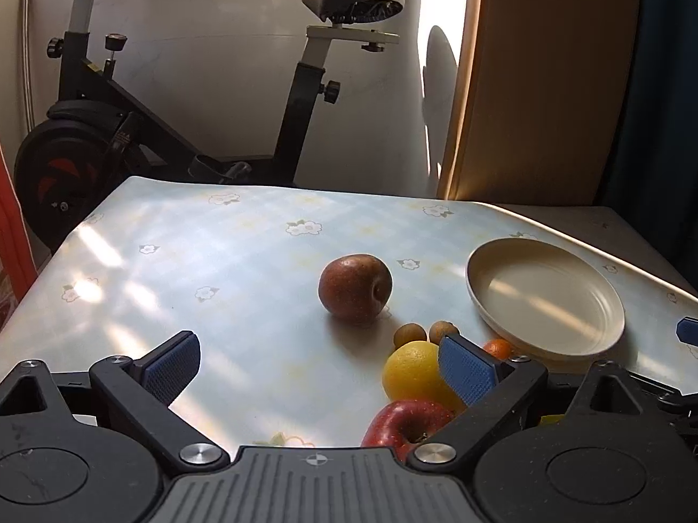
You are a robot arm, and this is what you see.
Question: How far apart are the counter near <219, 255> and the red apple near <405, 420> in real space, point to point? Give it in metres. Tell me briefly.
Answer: That's roughly 0.290 m.

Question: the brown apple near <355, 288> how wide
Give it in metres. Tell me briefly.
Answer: It's about 0.064 m across.

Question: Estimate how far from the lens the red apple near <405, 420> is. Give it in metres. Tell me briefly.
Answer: Around 0.213 m.

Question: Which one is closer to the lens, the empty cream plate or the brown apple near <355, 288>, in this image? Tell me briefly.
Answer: The brown apple is in front.

